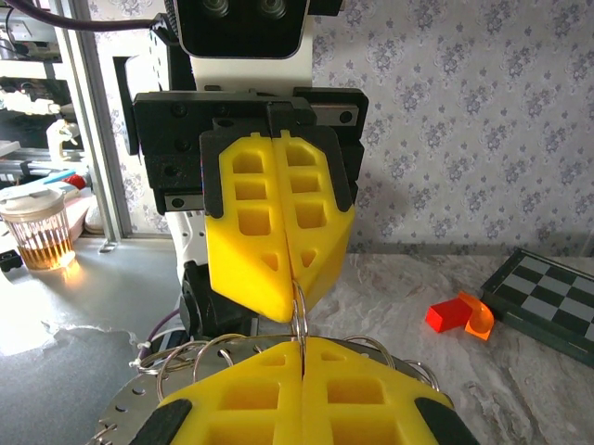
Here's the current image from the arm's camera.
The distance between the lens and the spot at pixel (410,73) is 61.5 cm.
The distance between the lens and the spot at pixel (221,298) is 38.5 cm.
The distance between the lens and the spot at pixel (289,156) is 13.5 cm.
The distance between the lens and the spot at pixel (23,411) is 39.7 cm.
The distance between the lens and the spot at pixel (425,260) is 70.3 cm.
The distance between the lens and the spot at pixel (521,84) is 63.0 cm.
